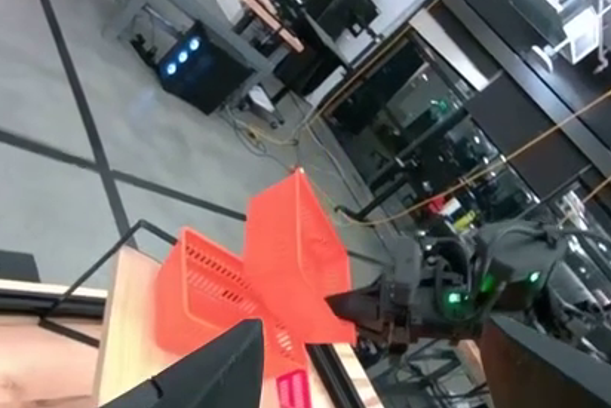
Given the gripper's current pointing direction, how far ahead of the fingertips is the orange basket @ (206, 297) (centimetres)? 36.8 cm
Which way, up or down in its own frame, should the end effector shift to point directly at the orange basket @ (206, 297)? down
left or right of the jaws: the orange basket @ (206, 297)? left
